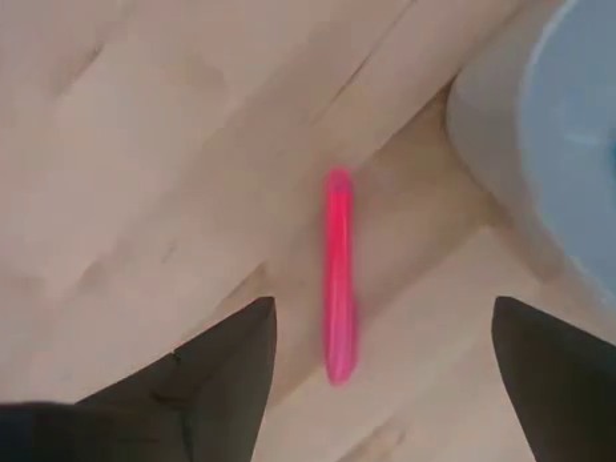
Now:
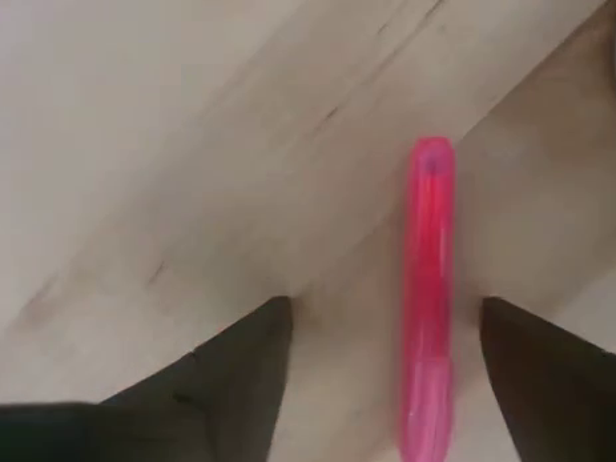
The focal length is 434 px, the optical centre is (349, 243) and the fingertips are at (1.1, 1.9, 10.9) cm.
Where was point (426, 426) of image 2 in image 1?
[339, 353]
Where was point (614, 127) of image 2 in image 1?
[448, 163]
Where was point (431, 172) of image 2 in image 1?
[337, 191]
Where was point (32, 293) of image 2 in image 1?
[89, 262]
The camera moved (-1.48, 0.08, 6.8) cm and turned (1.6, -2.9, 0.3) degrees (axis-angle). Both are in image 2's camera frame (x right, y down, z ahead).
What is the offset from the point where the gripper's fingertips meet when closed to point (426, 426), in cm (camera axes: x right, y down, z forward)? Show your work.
Same point in image 1: (339, 353)
Lens distortion: small
Without the rotation = (339, 353) rotated by (-1.6, 2.9, -0.3) degrees = (362, 366)
Shift in x = 362 - 426 = -64 px
Pixels from centre = 362 - 349 = 13 px
Depth = (focal length * move right - pixels from centre * move ahead) / shift = (434 * (-1.48) - 13 * 6.8) / (-64) = (-642.32 - 88.4) / (-64) = -730.72 / (-64) = 11.4 cm
Right of the camera = (x - centre x) * depth / focal length = (426 - 349) * 11.4 / 434 = 2.0 cm
Down from the camera = (y - centre y) * depth / focal length = (426 - 243) * 11.4 / 434 = 4.8 cm
From the fingertips = (right, down, depth) - fingertips = (2.0, 4.8, 11.4) - (1.1, 1.9, 10.9) = (0.9, 2.9, 0.5) cm
Between the fingers? no
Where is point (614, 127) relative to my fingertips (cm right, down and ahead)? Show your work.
Same point in image 1: (448, 163)
Lens distortion: small
Without the rotation = (448, 163) rotated by (-1.6, 2.9, -0.3) degrees = (470, 174)
Shift in x = 470 - 614 = -144 px
Pixels from centre = 470 - 349 = 121 px
Depth = (focal length * move right - pixels from centre * move ahead) / shift = (434 * (-1.48) - 121 * 6.8) / (-144) = (-642.32 - 822.8) / (-144) = -1465.12 / (-144) = 10.2 cm
Right of the camera = (x - centre x) * depth / focal length = (614 - 349) * 10.2 / 434 = 6.2 cm
Down from the camera = (y - centre y) * depth / focal length = (127 - 243) * 10.2 / 434 = -2.7 cm
From the fingertips = (right, down, depth) - fingertips = (6.2, -2.7, 10.2) - (1.1, 1.9, 10.9) = (5.1, -4.6, -0.7) cm
Between the fingers? no
